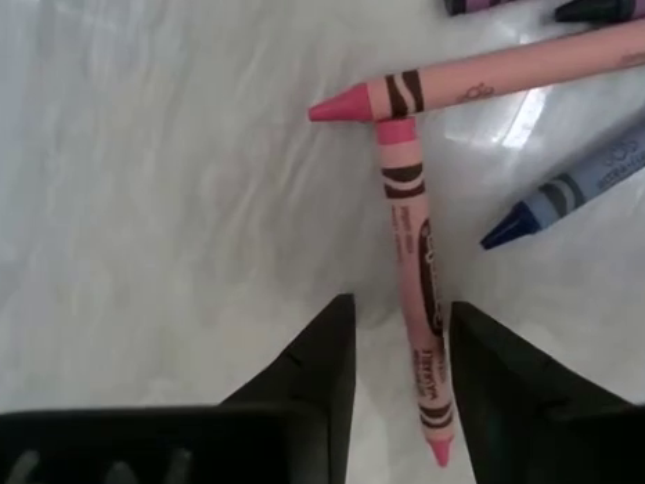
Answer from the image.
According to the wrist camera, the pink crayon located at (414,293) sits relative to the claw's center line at one centimetre up.
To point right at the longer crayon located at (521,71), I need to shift two centimetres right and six centimetres up.
